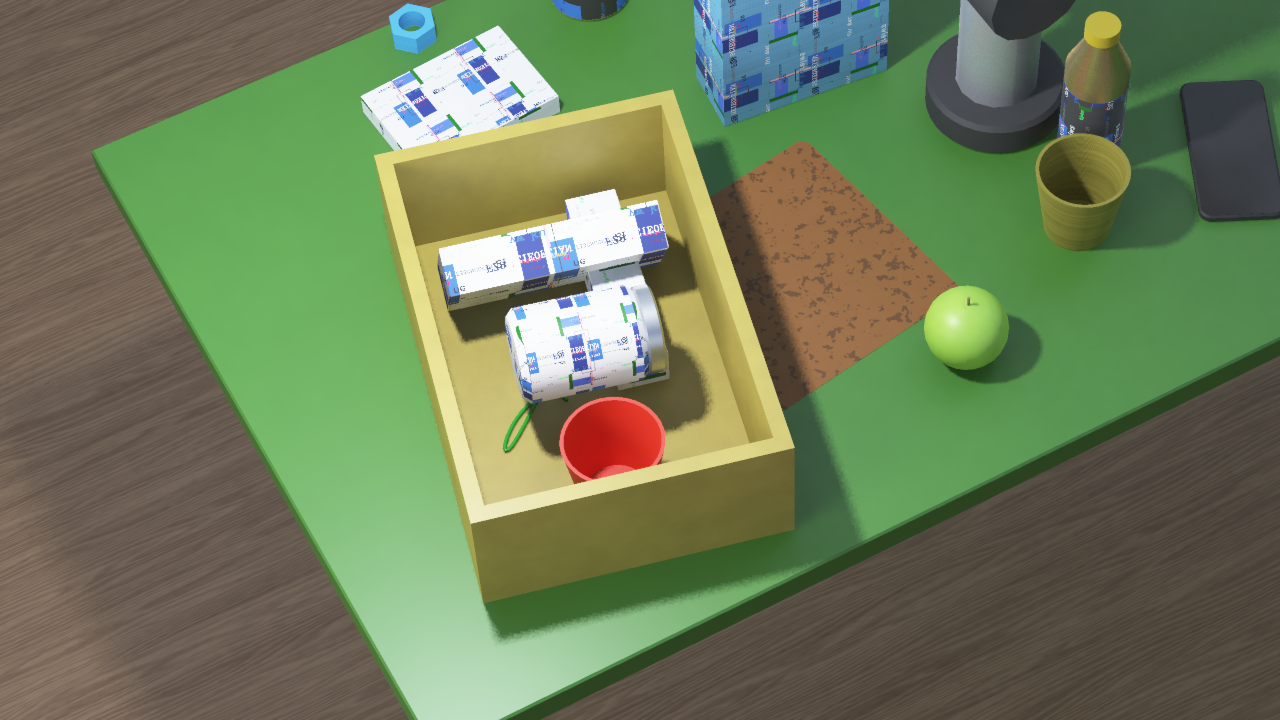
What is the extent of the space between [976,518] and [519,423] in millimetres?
1028

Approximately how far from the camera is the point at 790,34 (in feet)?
8.953

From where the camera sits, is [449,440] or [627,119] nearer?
[449,440]

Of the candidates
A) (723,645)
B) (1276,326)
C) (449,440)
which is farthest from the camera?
(723,645)

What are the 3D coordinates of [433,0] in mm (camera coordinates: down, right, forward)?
(-459, -264, 3997)

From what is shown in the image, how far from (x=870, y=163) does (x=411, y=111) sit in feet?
1.346

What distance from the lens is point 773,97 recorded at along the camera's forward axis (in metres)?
2.788

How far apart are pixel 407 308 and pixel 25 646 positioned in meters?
1.000

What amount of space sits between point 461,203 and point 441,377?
0.800 ft

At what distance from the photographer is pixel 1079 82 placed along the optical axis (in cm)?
264.9

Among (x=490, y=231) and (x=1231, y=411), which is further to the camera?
(x=1231, y=411)

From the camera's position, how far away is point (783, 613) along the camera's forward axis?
11.335 feet

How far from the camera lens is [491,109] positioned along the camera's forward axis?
2786 millimetres

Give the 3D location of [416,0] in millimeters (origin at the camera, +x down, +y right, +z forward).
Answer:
(-459, -285, 3998)

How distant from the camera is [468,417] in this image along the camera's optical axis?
262.0 centimetres

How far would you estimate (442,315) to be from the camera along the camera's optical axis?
8.800 ft

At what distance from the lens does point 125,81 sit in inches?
155.08

